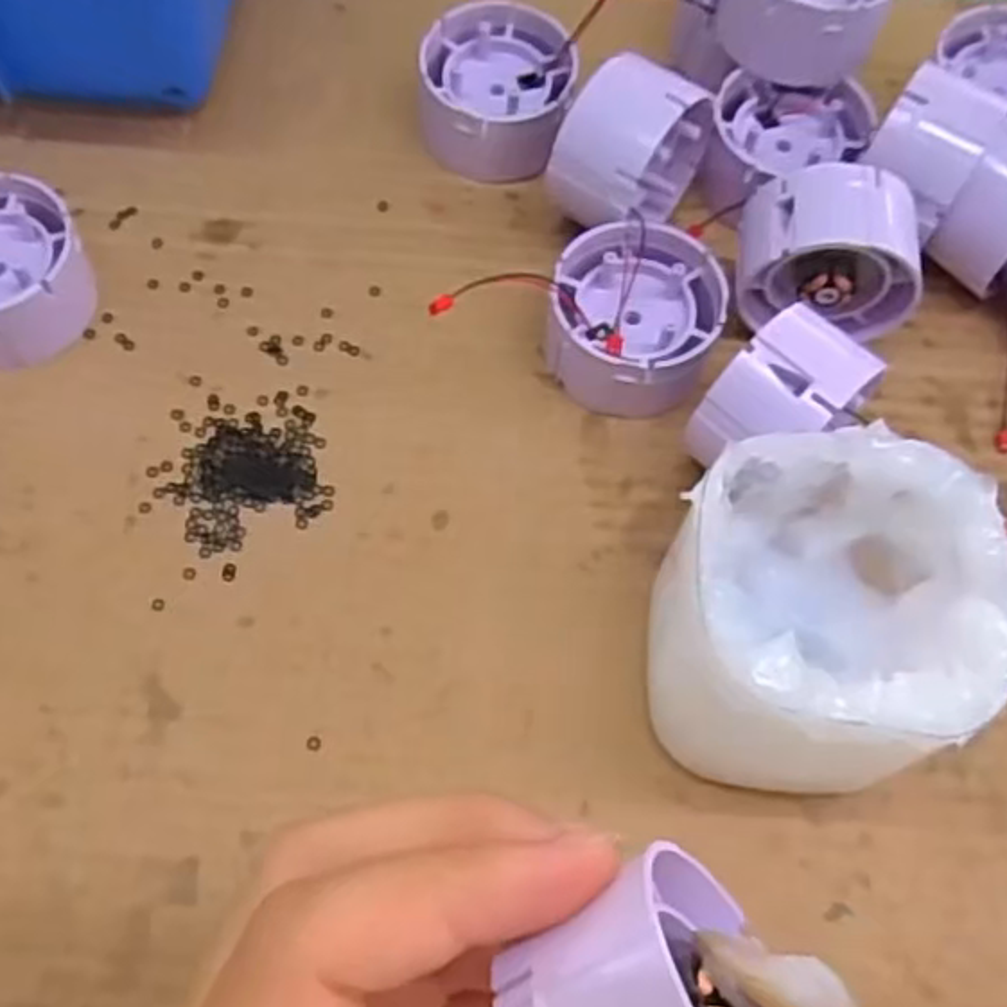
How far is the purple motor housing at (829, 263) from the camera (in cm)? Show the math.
Edge pixels: (736, 255), (921, 255)
True span ≈ 5.0 cm
Apparent span = 921 - 736 = 185 px
Focal length ≈ 1080 px
Distance from the camera = focal length · true span / apparent span = 1080 · 5.0 / 185 = 29.2 cm
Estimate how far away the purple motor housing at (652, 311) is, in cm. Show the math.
Edge pixels: (636, 220), (636, 417)
True span ≈ 5.4 cm
Apparent span = 417 - 220 = 197 px
Distance from the camera = focal length · true span / apparent span = 1080 · 5.4 / 197 = 29.6 cm
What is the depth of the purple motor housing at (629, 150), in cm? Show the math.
Edge pixels: (663, 66), (585, 227)
True span ≈ 5.0 cm
Apparent span = √((663 - 585)² + (227 - 66)²) = 179 px
Distance from the camera = focal length · true span / apparent span = 1080 · 5.0 / 179 = 30.2 cm
